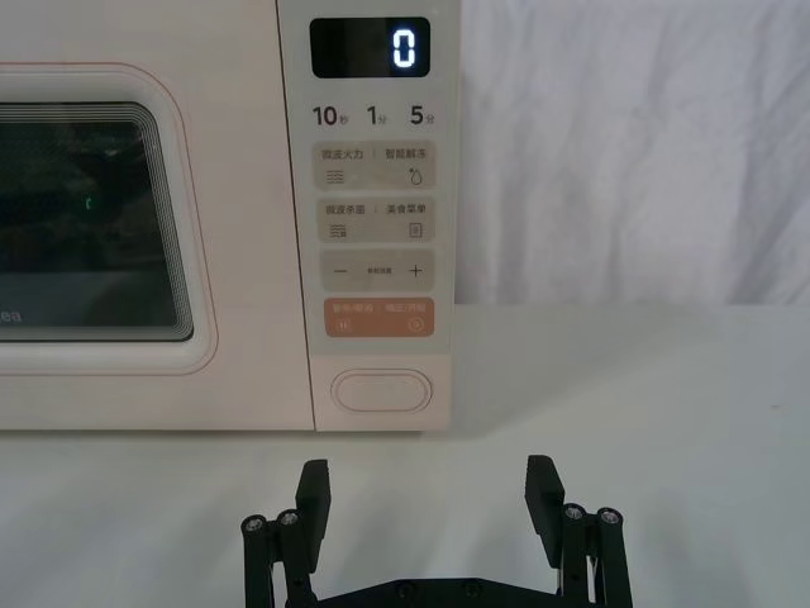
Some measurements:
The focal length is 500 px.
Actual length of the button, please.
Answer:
0.057 meters
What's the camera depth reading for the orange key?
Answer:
0.267 meters
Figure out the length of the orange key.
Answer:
0.059 meters
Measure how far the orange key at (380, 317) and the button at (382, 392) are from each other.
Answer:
0.047 meters
